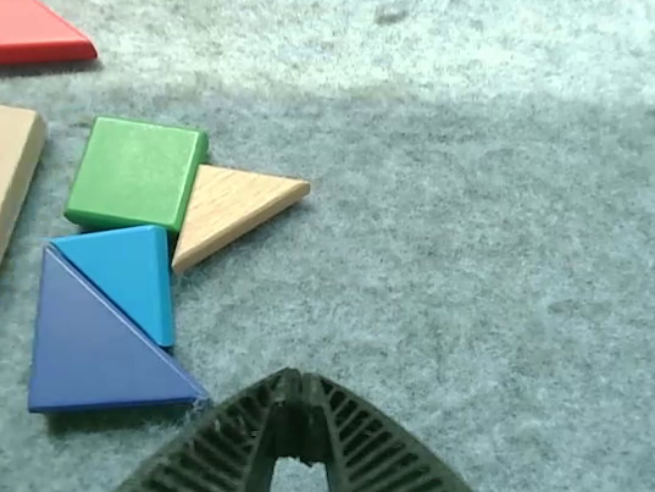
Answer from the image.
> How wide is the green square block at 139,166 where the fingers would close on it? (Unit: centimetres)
3.5
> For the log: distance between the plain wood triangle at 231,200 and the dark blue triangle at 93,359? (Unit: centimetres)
5.9
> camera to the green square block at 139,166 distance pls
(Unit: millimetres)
167
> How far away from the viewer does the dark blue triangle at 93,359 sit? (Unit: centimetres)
14.8
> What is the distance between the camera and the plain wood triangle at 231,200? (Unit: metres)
0.165
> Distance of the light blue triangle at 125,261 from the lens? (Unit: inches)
6.1
